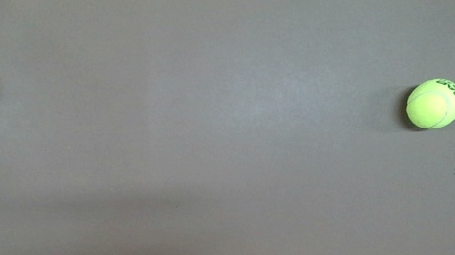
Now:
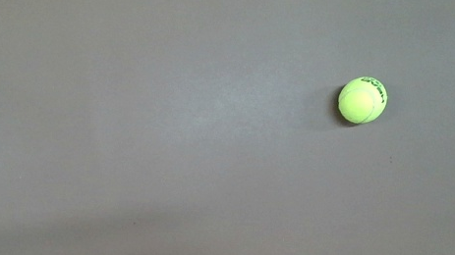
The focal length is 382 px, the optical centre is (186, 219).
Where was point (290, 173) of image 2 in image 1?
[343, 173]
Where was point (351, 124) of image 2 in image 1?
[417, 128]
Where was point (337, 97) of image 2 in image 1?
[406, 99]
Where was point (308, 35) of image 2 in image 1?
[383, 29]
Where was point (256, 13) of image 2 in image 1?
[331, 0]
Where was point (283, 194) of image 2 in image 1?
[333, 195]
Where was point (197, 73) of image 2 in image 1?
[259, 58]
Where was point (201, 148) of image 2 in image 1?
[254, 138]
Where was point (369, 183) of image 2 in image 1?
[426, 194]
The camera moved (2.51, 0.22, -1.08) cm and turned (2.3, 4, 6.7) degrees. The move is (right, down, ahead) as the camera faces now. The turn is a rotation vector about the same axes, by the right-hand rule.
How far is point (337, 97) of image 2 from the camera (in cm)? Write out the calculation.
In image 1: (406, 99)
Lens distortion: small
Corrected for the turn = (406, 99) rotated by (-2.3, -4, -6.7) degrees = (356, 97)
Disparity in x = 356 - 337 = 19 px
Pixels from centre = 356 - 186 = 170 px
Depth = (focal length · move right - pixels from centre · move ahead) / disparity = (382 · 2.51 - 170 · (-1.08)) / 19 = (958.82 - (-183.6)) / 19 = 1142.42 / 19 = 60.1 cm
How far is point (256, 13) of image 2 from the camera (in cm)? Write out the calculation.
In image 1: (331, 0)
Lens distortion: small
Corrected for the turn = (331, 0) rotated by (-2.3, -4, -6.7) degrees = (274, 11)
Disparity in x = 274 - 256 = 18 px
Pixels from centre = 274 - 186 = 88 px
Depth = (focal length · move right - pixels from centre · move ahead) / disparity = (382 · 2.51 - 88 · (-1.08)) / 18 = (958.82 - (-95.04)) / 18 = 1053.86 / 18 = 58.5 cm
